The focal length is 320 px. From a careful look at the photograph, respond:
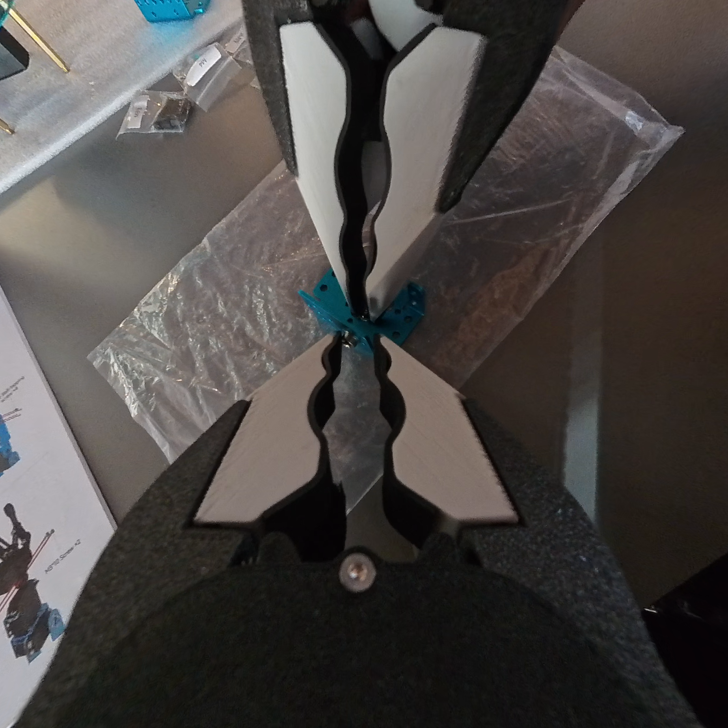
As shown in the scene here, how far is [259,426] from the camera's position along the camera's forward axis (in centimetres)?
8.5

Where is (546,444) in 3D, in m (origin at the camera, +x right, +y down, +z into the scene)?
(0.078, 0.034, 0.135)

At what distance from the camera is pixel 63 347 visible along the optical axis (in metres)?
0.196

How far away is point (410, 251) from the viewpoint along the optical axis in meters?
0.119

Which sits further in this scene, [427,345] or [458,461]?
[427,345]

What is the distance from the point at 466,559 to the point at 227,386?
0.144 m

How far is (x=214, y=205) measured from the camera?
206 mm

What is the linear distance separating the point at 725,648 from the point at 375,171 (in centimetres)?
21.8

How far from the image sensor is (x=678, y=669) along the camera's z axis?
10.9 centimetres

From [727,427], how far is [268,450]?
0.173 metres

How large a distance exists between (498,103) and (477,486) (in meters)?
0.095

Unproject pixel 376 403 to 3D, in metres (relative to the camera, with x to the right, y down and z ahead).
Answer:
(0.006, 0.019, 0.152)

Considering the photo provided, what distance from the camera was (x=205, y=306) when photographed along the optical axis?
18.5 cm

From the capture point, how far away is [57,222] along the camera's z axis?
228 mm

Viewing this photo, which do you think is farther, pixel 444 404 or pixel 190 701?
pixel 444 404

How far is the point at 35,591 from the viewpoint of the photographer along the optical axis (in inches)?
6.17

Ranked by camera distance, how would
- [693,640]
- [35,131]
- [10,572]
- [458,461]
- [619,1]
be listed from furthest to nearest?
[35,131]
[619,1]
[10,572]
[693,640]
[458,461]
